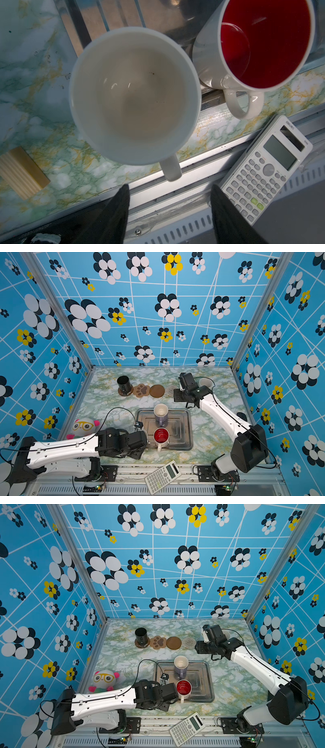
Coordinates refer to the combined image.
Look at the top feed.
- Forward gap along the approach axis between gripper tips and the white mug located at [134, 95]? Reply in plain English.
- Estimated 4.1 inches.
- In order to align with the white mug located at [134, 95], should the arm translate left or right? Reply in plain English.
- That's left.
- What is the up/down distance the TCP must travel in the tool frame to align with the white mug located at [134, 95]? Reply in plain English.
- That's 1.2 inches up, gripper frame.
